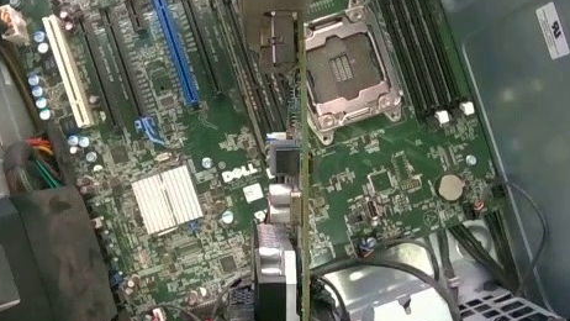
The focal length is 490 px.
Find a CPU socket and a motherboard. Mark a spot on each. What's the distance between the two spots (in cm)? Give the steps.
CPU socket: pixel (353, 85), depth ≈ 37.3 cm
Motherboard: pixel (142, 67), depth ≈ 37.2 cm
Difference across the image ≈ 16.2 cm
Depth difference = 37.3 - 37.2 = 0.1 cm
Straight-line distance = √(difference across the image² + depth difference²) = √(16.2² + 0.1²) = 16.2 cm
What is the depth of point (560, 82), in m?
0.272
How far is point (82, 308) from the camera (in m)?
0.293
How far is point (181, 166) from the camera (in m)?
0.372
